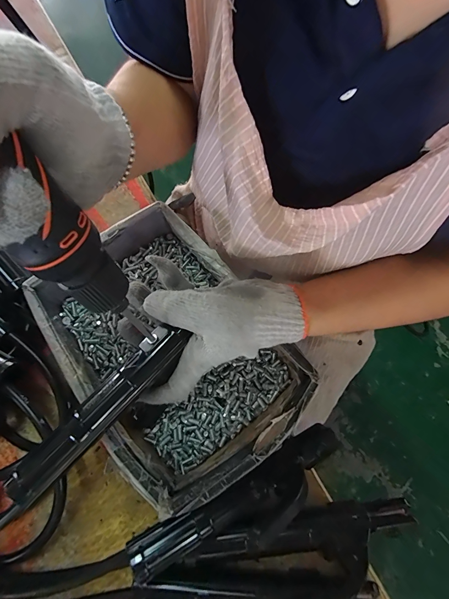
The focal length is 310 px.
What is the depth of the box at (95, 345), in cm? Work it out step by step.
Endpoints: (101, 233), (268, 455)
Actual span ≈ 27.2 cm
Span in the image = sqrt((268 - 101)^2 + (455 - 233)^2) = 278 px
Depth = focal length * actual span / span in the image = 310 * 27.2 / 278 = 30.3 cm
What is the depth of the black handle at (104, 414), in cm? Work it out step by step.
Endpoints: (10, 498), (182, 330)
Actual span ≈ 18.2 cm
Span in the image = sqrt((182 - 10)^2 + (498 - 330)^2) = 240 px
Depth = focal length * actual span / span in the image = 310 * 18.2 / 240 = 23.5 cm
